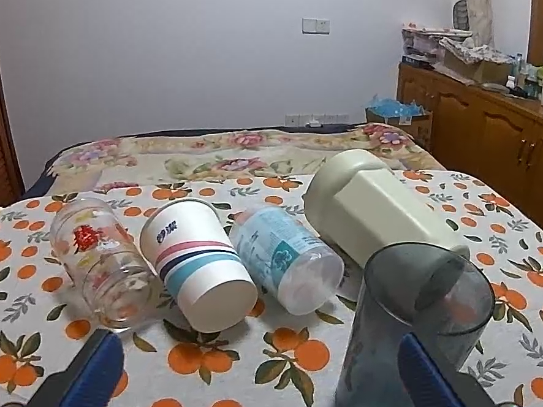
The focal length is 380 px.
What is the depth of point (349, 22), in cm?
201.9
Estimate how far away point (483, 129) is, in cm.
154.8
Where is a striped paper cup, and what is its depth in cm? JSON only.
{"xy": [184, 242], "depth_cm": 26.0}
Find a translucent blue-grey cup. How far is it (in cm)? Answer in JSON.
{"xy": [429, 287], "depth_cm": 16.3}
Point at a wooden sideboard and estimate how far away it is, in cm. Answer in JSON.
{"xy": [532, 154], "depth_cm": 127.1}
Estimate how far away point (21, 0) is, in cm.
154.2
